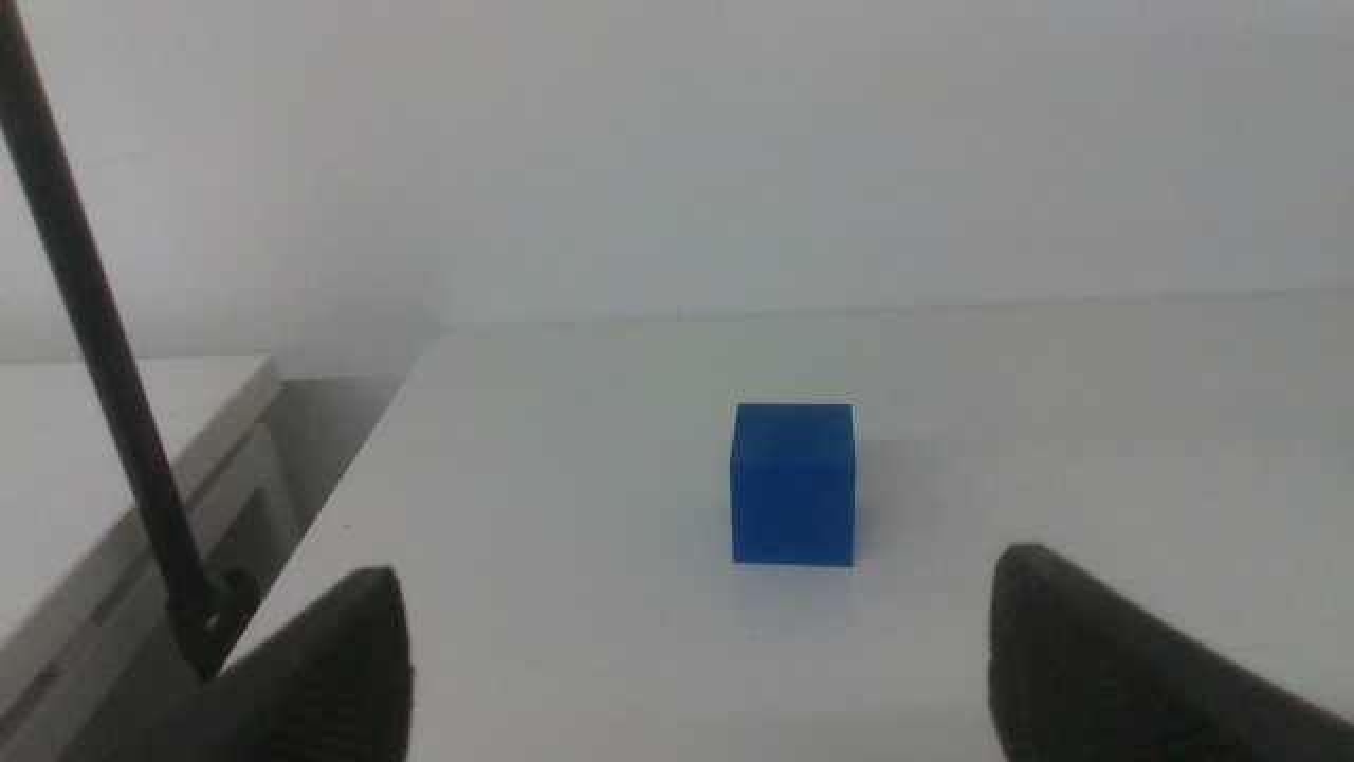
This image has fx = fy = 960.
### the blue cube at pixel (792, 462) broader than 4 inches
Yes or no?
no

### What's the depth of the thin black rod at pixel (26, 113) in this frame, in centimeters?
37.2 centimeters

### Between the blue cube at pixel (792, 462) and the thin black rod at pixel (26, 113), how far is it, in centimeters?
32.9 centimeters

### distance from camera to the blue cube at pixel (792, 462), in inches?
15.2 inches

